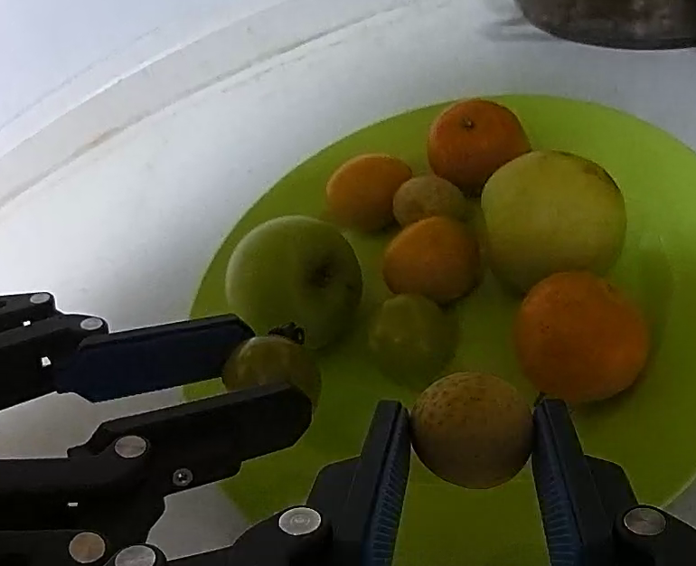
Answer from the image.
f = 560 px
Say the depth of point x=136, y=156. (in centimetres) 40.8
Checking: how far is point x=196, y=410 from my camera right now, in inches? 4.8
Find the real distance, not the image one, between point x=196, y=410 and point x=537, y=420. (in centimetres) 7.4
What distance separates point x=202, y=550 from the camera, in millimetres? 180
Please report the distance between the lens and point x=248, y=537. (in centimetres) 7.8
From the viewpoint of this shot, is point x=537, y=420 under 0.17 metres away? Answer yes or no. yes
